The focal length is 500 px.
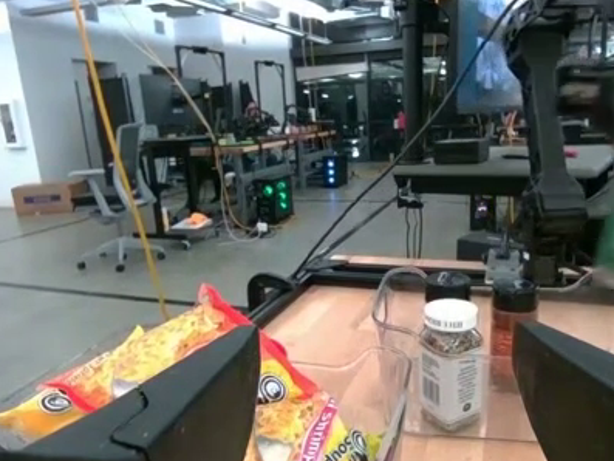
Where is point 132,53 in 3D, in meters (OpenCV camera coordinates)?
(-1.910, -1.941, 5.689)

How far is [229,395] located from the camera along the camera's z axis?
8.5cm

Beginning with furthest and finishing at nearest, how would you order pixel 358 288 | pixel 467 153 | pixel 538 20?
pixel 467 153 → pixel 358 288 → pixel 538 20

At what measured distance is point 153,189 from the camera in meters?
3.90

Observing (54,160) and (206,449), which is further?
(54,160)

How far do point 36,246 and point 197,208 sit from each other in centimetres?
146.7

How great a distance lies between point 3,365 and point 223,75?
404.2 cm

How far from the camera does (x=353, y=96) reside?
18.170 feet

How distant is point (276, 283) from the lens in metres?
0.77

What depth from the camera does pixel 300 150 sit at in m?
5.59

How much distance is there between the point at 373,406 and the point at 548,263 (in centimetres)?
38.8

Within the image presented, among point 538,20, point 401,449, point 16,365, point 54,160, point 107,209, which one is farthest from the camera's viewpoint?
point 54,160

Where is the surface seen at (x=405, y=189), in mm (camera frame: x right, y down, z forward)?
(247, -101, 1240)

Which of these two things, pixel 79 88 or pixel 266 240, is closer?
pixel 266 240

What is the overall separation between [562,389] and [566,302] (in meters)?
0.68

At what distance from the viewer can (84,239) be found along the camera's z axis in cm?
464.8

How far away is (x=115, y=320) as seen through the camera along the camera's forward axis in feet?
9.24

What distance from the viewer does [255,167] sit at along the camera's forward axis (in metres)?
4.79

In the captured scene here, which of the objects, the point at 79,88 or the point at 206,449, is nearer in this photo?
the point at 206,449

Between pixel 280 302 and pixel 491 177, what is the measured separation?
59.2cm

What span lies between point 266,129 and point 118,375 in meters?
4.93

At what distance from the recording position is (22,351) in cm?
250.8

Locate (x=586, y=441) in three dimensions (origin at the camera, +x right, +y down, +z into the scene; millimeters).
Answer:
(45, 34, 76)
